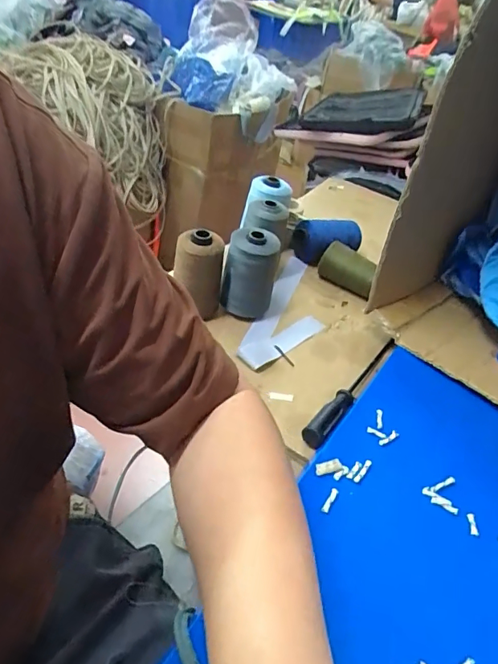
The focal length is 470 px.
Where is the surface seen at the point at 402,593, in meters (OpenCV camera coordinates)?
(0.125, 0.212, 0.379)

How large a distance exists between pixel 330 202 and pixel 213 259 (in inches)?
21.78

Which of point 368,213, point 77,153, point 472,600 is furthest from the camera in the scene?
point 368,213

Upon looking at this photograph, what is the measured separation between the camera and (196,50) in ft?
5.126

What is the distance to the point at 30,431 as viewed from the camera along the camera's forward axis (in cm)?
29.7

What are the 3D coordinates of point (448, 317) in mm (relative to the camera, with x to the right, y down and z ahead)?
(294, -22, 691)

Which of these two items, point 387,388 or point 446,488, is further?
point 387,388

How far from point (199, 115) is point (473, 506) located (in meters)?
1.344

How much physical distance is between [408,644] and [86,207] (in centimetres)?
37.9

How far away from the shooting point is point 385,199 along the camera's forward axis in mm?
1063

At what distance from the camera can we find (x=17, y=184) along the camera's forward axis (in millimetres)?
275

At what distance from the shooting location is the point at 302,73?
244.2cm

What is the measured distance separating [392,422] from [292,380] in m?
0.129

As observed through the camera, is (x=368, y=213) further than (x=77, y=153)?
Yes

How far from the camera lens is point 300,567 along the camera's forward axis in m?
0.232

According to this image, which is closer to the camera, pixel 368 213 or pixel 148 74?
pixel 368 213

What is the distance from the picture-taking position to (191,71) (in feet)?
4.874

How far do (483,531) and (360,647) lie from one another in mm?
174

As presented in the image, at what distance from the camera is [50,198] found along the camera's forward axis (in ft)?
0.892

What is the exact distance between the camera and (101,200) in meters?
0.260

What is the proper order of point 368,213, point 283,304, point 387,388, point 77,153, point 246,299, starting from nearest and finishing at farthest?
point 77,153, point 387,388, point 246,299, point 283,304, point 368,213

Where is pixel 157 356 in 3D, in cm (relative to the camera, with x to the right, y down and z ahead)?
(-5.4, 1.4, 27.5)

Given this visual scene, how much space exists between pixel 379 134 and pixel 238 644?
1.093 meters
